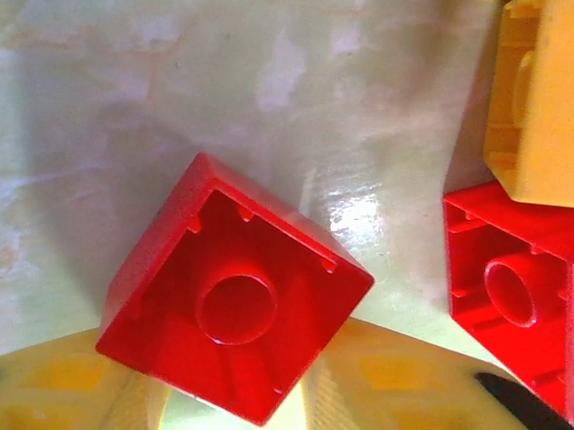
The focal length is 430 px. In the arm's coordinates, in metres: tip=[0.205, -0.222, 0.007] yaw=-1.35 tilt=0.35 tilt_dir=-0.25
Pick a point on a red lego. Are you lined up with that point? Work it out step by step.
Red lego: at (526, 257)
Spot straight below the gripper: (230, 301)
Offset right in the picture ≈ 0.051 m
Offset up in the picture ≈ 0.017 m
Picture right, in the arm's axes = (cos(yaw), sin(yaw)) = (cos(-1.35), sin(-1.35)) = (0.219, -0.976)
Picture up, in the arm's axes = (-sin(yaw), cos(yaw)) = (0.976, 0.219)
Move = offset right × picture right + offset up × picture up = 0.051 × (0.219, -0.976) + 0.017 × (0.976, 0.219) = (0.028, -0.046) m
Target = tip + move = (0.205, -0.222) + (0.028, -0.046) = (0.233, -0.268) m
Distance to move = √(0.028² + (-0.046)²) = 0.054 m
Lined up (within 0.02 m)? 0.054 ≥ 0.02, so no
